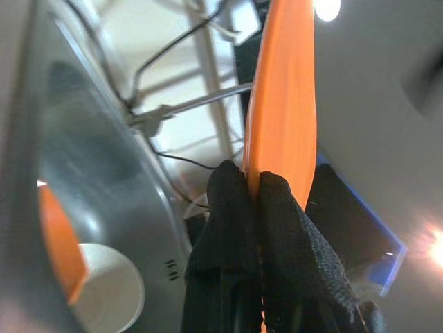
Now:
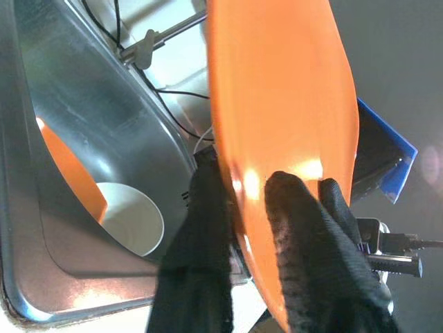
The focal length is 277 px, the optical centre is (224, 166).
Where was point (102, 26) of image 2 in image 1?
[118, 93]
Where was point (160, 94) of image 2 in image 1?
[160, 157]
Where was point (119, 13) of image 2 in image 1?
[136, 84]
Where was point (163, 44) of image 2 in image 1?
[173, 116]
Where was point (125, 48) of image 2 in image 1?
[136, 114]
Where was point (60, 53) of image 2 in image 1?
[75, 115]
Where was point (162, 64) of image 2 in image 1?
[167, 130]
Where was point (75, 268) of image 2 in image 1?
out of view
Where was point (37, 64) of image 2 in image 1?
[51, 122]
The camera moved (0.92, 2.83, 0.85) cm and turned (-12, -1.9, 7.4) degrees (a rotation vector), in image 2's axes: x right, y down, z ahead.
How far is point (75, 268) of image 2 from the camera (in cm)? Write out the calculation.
Same point in image 1: out of view, so can't triangulate
Depth by eye ≈ 14.1 cm
